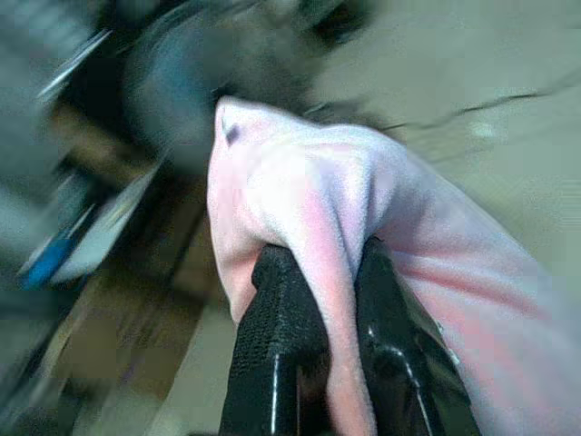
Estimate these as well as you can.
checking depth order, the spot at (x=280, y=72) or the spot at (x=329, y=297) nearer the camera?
spot at (x=329, y=297)
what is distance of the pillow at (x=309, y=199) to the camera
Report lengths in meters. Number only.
0.076
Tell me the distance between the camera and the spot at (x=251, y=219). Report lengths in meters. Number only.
0.087
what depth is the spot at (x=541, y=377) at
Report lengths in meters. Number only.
0.092
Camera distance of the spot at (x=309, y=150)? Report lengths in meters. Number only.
0.096
